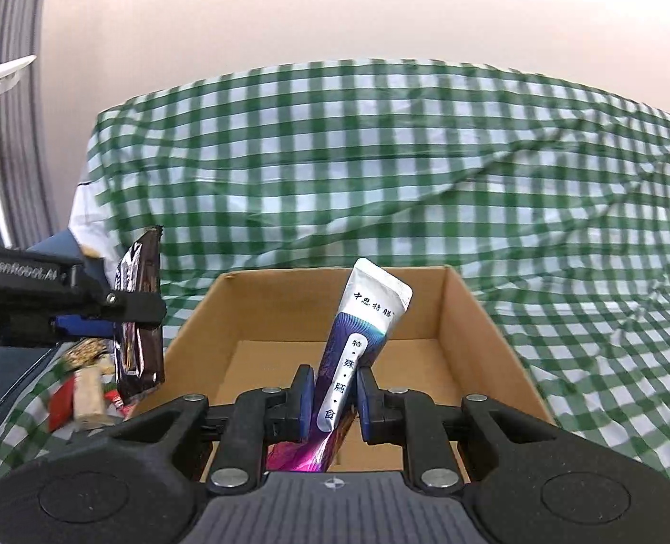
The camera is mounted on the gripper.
the spot at <253, 306> camera distance: 44.6cm
Distance (the spot at <378, 167>, the spot at <76, 182>): 90.9cm
the spot at <76, 182>-the spot at <258, 106> closer to camera: the spot at <258, 106>
more distant of the spot at <611, 437> / the spot at <378, 167>: the spot at <378, 167>
the spot at <615, 332>-the spot at <208, 199> closer to camera: the spot at <615, 332>
